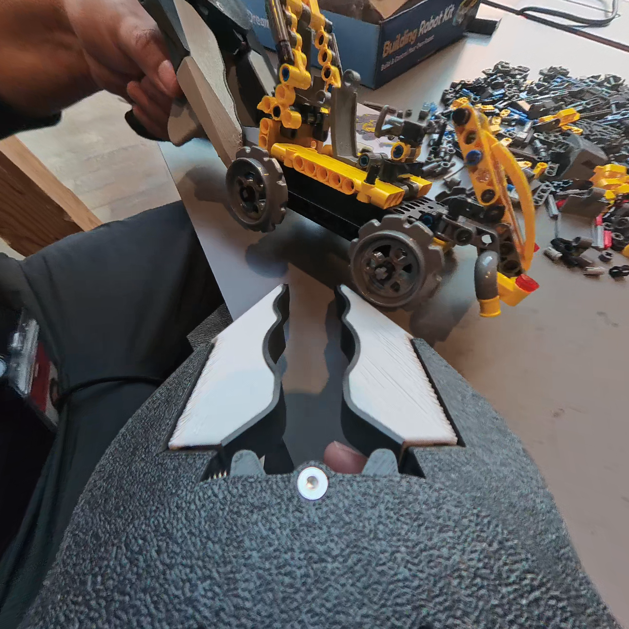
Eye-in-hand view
Which is further into the scene, the spot at pixel (574, 321) or the spot at pixel (436, 452)? The spot at pixel (574, 321)
Depth estimate for the spot at pixel (16, 311), please. About 257 millimeters
Estimate the camera's range to the spot at pixel (127, 177). About 1418 millimeters
How far away from the viewer does the spot at pixel (580, 119) sit? About 262 millimeters
Report the depth value at the spot at pixel (323, 623). About 36 millimeters
Give me the depth of the spot at pixel (477, 447). About 62 millimeters
The spot at pixel (16, 311) and the spot at pixel (127, 177): distance? About 1549 millimeters
